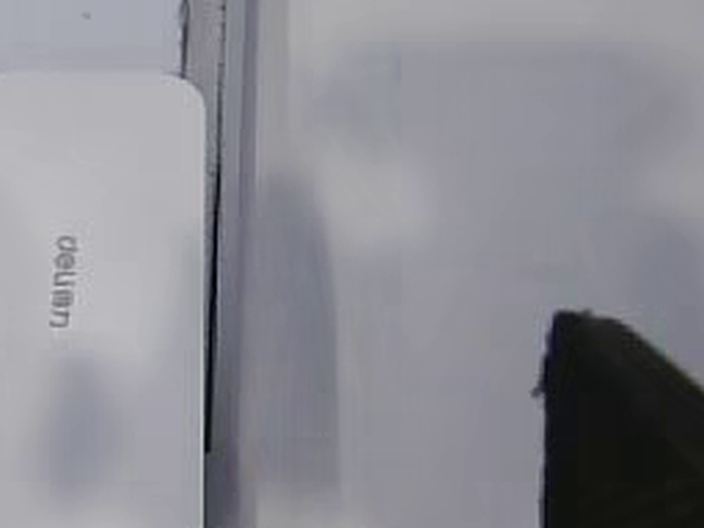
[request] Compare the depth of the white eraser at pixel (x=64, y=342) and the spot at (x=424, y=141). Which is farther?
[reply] the spot at (x=424, y=141)
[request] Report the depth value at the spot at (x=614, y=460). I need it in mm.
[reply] 105 millimeters
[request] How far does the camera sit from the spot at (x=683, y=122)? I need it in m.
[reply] 0.390 meters
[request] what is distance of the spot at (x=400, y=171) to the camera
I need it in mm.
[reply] 371 millimeters
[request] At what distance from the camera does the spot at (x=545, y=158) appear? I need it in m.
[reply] 0.378 meters
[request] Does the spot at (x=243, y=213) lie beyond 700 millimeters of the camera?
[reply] no
